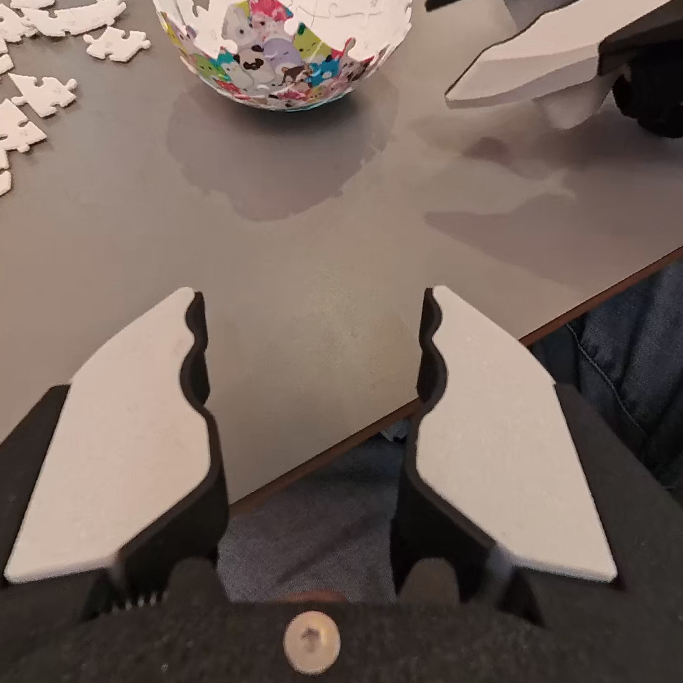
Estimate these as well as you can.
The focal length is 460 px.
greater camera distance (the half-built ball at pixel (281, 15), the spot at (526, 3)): the spot at (526, 3)
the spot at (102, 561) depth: 6.0cm
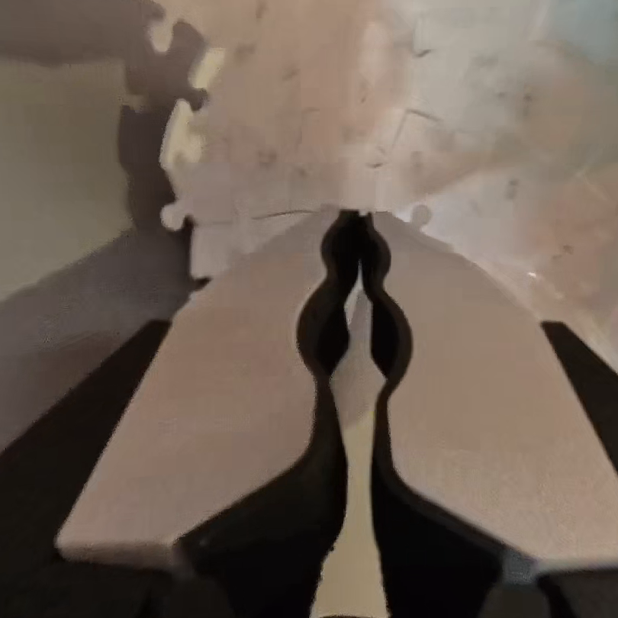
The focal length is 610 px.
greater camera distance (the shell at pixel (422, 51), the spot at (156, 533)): the shell at pixel (422, 51)
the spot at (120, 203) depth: 13.5cm
